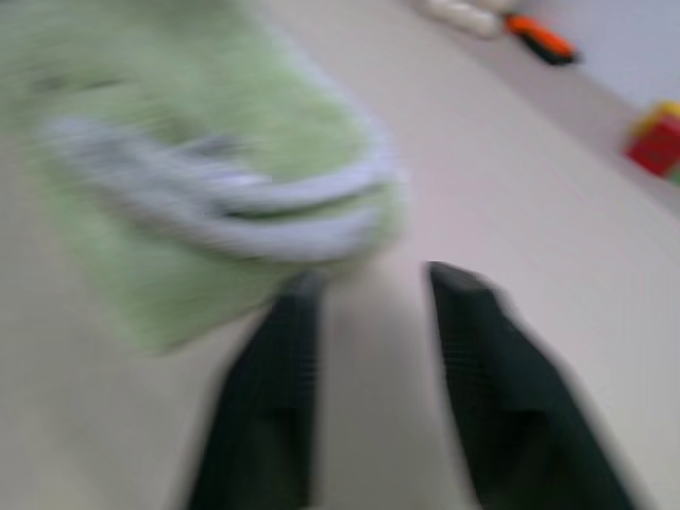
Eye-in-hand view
[request] In terms of distance from the camera, does the spot at pixel <155, 339> exceed the spot at pixel <452, 380>? True or false?
[reply] true
[request] In terms of distance from the camera, does the spot at pixel <218, 400> exceed the spot at pixel <558, 58>? True or false?
[reply] false
[request] In terms of distance from the camera, does the spot at pixel <466, 453> exceed the spot at pixel <548, 41>? True or false?
[reply] false
[request] What's the depth of the spot at pixel <482, 330> in this frame (meters)?
[reply] about 0.070 meters
[request] Roughly how far is the spot at pixel <466, 453> from the spot at pixel <558, 58> in the actual scene (meters)?
[reply] about 0.525 meters
[request] Work out how far the spot at pixel <452, 380> is from the spot at pixel <155, 339>. (in meters)
[reply] about 0.084 meters
